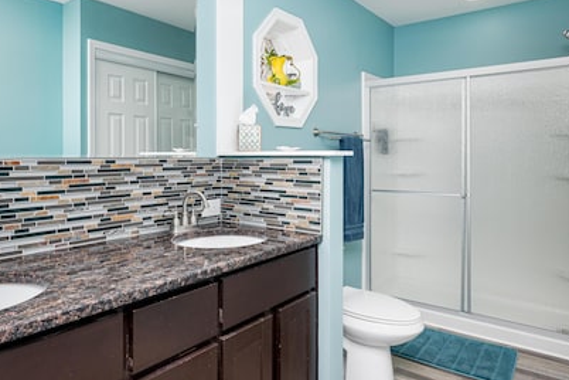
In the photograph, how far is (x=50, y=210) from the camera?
1372 millimetres

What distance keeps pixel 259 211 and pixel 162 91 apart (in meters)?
0.71

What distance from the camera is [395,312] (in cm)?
220

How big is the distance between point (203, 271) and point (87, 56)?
88 cm

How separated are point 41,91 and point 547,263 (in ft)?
10.1

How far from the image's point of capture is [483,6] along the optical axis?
134 inches

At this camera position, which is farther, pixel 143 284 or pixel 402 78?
pixel 402 78

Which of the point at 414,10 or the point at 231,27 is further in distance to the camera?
the point at 414,10

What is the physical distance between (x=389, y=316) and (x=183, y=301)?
128 cm

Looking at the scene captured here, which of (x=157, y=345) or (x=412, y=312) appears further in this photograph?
(x=412, y=312)

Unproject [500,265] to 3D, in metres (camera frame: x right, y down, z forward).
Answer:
(1.44, 0.50, 3.07)

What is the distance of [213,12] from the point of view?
1.94 metres

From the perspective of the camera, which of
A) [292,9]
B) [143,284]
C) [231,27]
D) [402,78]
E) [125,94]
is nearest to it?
[143,284]

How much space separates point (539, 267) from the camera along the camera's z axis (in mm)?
2971

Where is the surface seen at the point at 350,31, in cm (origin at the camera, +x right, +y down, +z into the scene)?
(47, -117, 310)

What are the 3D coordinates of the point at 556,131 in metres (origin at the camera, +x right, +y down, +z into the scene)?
(1.70, -0.38, 2.85)

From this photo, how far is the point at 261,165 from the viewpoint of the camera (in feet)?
6.43

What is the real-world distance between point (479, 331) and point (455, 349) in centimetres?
33

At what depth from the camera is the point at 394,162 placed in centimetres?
335

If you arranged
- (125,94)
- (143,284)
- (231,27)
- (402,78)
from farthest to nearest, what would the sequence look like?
1. (402,78)
2. (231,27)
3. (125,94)
4. (143,284)

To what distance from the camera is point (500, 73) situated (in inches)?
116

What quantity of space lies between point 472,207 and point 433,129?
61 cm

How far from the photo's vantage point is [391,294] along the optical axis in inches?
135
